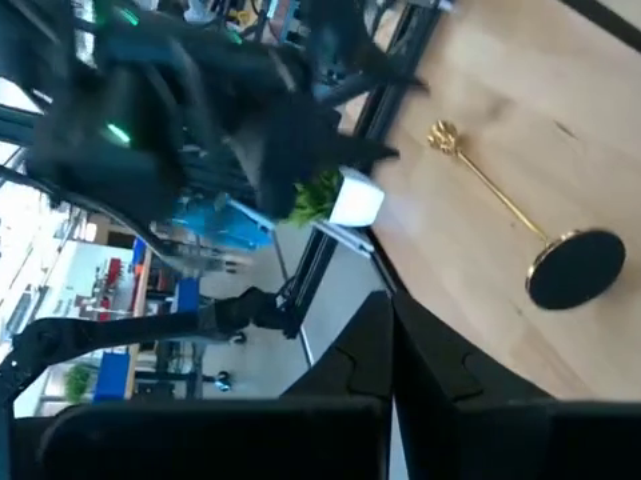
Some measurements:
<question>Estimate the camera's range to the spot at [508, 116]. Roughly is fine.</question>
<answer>About 40 cm from the camera.</answer>
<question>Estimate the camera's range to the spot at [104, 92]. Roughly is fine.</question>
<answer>About 23 cm from the camera.</answer>
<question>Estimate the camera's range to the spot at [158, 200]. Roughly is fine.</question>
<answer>About 24 cm from the camera.</answer>
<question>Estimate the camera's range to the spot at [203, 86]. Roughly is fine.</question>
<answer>About 25 cm from the camera.</answer>
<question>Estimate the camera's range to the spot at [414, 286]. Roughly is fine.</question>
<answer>About 49 cm from the camera.</answer>
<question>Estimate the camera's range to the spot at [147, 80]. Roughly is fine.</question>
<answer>About 25 cm from the camera.</answer>
